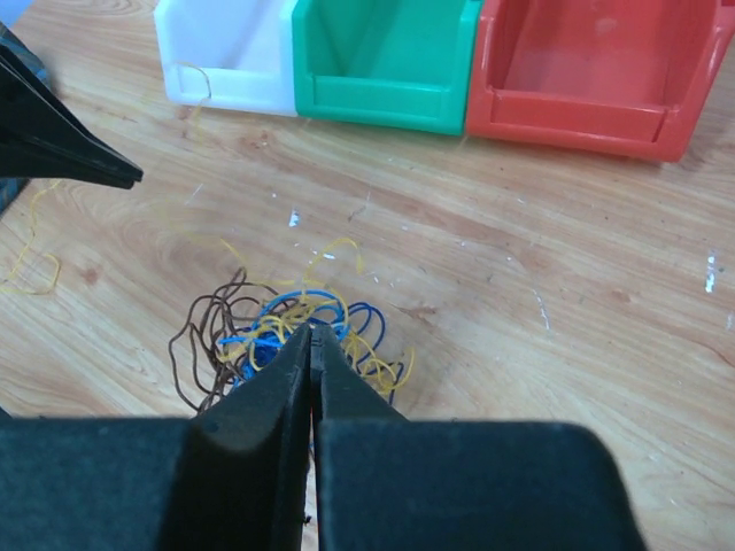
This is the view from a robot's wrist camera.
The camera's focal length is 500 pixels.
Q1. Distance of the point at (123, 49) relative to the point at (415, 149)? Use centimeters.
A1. Roughly 33.6 centimeters in a straight line.

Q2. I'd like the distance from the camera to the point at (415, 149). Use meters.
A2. Looks like 0.352 meters.

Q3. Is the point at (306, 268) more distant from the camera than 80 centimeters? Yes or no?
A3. No.

